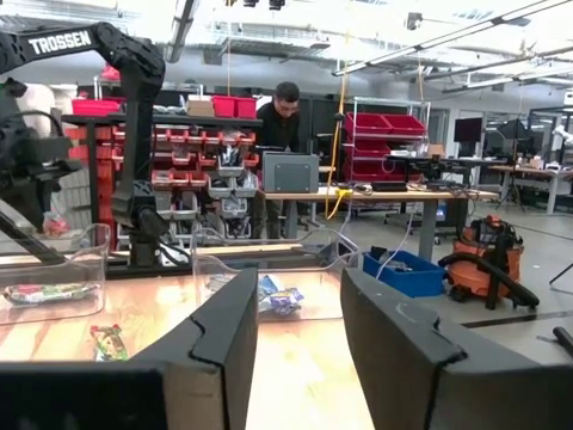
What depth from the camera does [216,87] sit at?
16.849 feet

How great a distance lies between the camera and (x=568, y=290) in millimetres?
3262

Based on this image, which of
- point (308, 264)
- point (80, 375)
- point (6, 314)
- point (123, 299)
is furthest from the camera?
point (308, 264)

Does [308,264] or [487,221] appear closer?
[308,264]

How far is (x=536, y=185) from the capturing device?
219.15 inches

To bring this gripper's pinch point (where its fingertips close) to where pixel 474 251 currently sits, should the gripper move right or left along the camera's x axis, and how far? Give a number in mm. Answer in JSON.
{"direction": "right", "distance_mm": 1368}

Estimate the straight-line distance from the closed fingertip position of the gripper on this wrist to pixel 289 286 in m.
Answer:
0.495

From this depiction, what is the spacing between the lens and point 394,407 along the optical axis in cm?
7.5

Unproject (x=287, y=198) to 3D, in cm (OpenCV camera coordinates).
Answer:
(-0.1, -10.7, 256.8)

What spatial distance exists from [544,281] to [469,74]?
10.939 feet

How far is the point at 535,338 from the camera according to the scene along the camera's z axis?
2437mm

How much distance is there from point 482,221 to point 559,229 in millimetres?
2846

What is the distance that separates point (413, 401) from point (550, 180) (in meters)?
6.555

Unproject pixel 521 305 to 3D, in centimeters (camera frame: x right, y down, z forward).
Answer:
(170.3, 65.6, 289.7)

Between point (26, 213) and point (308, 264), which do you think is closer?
point (26, 213)

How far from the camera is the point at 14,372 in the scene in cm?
3.3

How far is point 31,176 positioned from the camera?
0.507m

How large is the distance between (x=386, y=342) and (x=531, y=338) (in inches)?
113.17

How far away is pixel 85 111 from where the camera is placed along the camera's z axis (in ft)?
8.641

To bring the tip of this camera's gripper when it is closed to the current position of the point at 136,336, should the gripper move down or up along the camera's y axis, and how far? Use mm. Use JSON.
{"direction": "down", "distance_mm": 145}

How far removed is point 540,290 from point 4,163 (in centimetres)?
371.9

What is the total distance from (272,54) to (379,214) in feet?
8.494

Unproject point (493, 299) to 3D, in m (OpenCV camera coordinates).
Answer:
(1.472, 0.600, 2.830)

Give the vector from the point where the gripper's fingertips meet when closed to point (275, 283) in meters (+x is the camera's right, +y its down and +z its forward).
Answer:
(-0.022, 0.087, 0.489)

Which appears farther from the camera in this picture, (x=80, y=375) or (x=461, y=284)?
(x=461, y=284)

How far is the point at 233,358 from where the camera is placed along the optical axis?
6.4cm

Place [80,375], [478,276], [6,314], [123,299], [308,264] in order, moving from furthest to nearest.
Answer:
[478,276] > [308,264] > [123,299] > [6,314] > [80,375]
